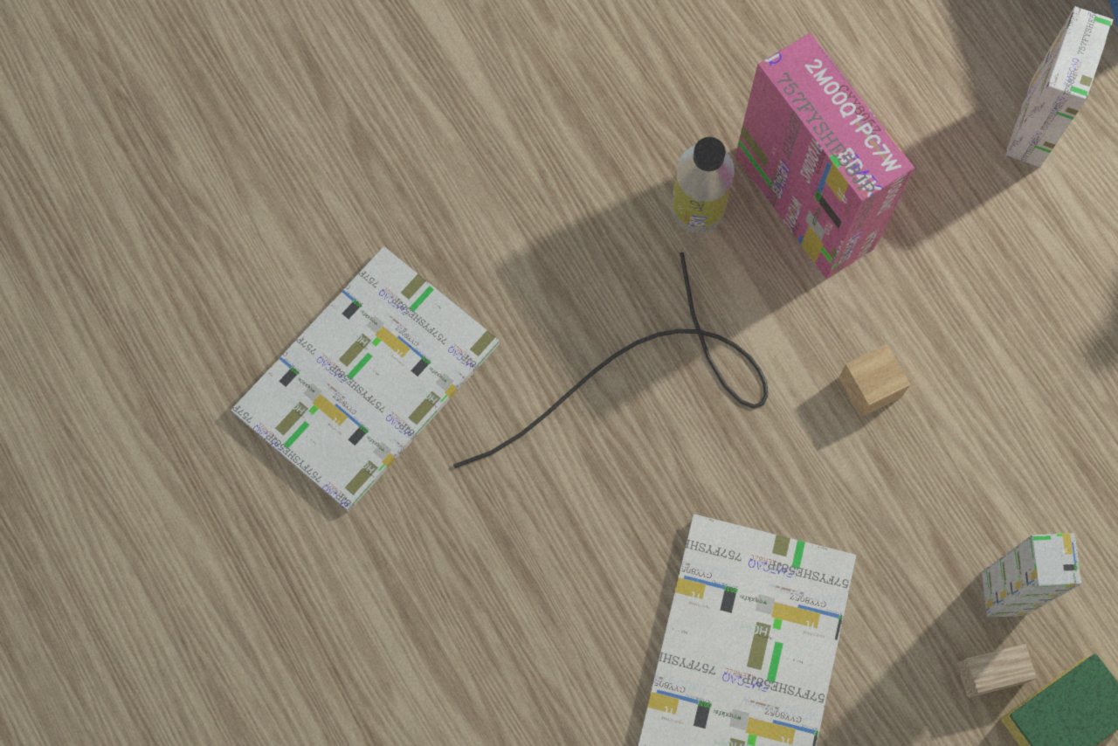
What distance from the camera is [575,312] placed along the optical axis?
5.617ft

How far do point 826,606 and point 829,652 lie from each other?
44 millimetres

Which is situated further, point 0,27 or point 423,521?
point 0,27

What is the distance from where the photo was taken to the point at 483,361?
5.561ft

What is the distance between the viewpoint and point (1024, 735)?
5.105 ft

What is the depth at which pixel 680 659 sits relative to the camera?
1.598 meters

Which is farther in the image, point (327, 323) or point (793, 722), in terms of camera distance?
point (327, 323)

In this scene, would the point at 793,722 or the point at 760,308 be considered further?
the point at 760,308

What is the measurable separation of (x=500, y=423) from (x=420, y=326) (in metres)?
0.126

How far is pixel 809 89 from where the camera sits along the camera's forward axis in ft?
5.100

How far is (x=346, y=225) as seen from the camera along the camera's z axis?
5.703 ft

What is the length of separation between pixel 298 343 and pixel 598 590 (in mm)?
384

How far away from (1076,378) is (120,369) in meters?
0.950

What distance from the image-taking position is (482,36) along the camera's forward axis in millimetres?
1799

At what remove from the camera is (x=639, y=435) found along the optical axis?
167.6cm

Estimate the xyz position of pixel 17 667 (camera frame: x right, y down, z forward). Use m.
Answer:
(-0.512, 0.278, 1.611)

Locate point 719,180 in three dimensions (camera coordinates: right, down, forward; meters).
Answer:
(0.153, -0.184, 1.633)
